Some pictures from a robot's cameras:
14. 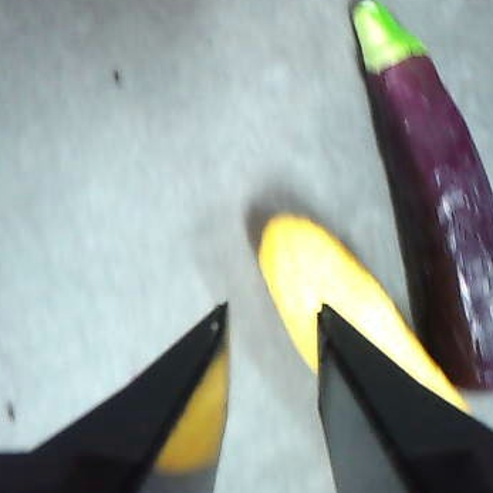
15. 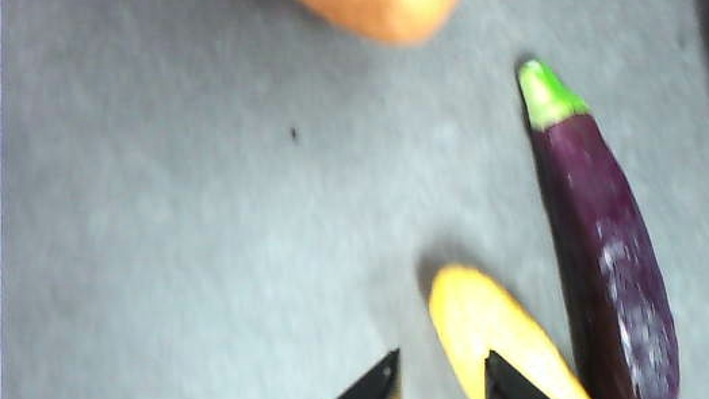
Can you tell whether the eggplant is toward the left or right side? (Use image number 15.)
Right.
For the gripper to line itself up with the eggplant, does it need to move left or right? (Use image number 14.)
Right.
